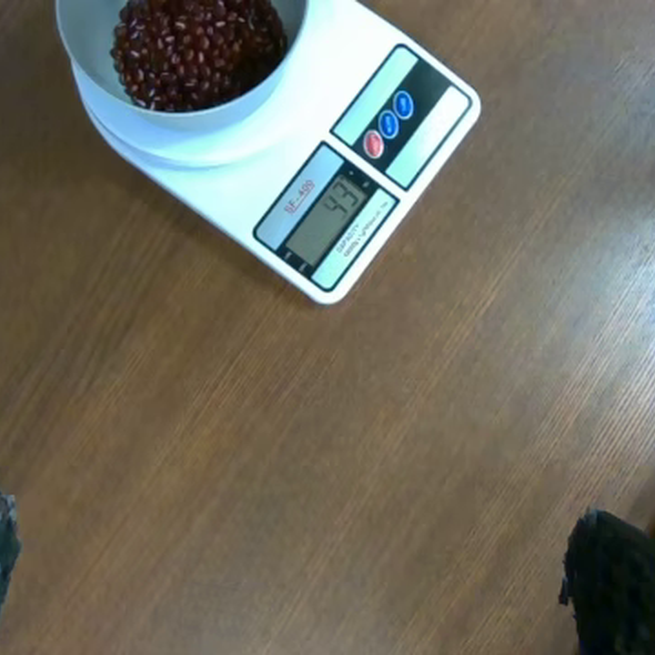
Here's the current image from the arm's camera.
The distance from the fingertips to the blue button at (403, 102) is 29.8 centimeters.
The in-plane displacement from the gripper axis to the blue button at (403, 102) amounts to 5.8 centimeters to the right and 4.0 centimeters up.
